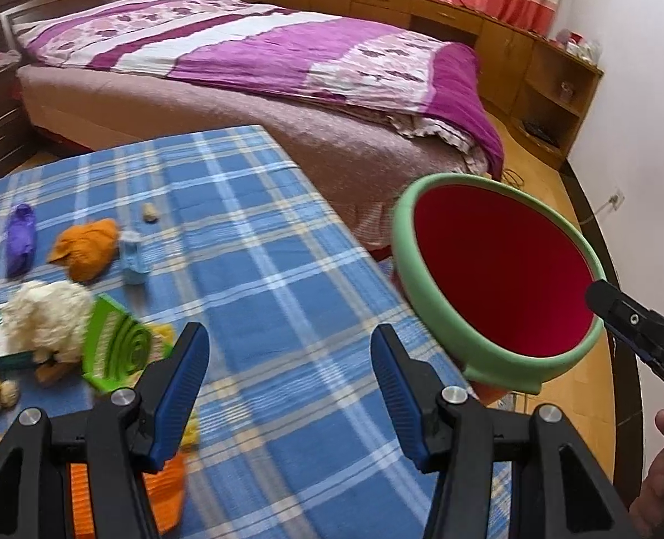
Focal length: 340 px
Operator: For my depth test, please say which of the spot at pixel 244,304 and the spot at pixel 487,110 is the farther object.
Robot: the spot at pixel 487,110
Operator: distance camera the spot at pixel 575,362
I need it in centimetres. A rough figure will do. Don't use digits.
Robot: twenty-three centimetres
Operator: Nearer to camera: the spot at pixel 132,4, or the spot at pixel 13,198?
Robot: the spot at pixel 13,198
